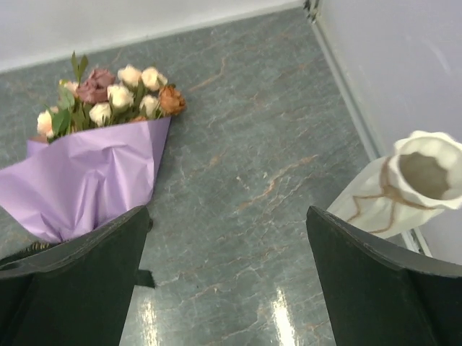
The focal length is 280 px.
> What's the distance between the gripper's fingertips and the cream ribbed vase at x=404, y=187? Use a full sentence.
The straight-line distance between the gripper tips and the cream ribbed vase at x=404, y=187 is 0.170 m.
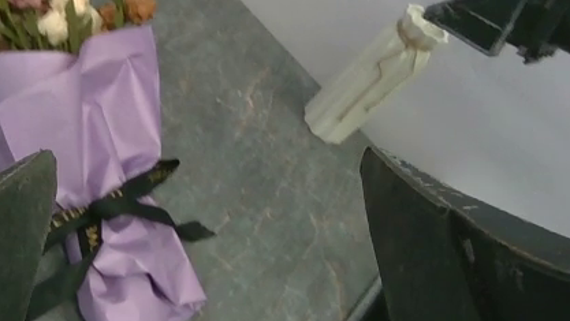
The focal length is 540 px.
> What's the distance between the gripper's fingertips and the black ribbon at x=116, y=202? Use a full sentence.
The straight-line distance between the gripper tips and the black ribbon at x=116, y=202 is 0.395 m.
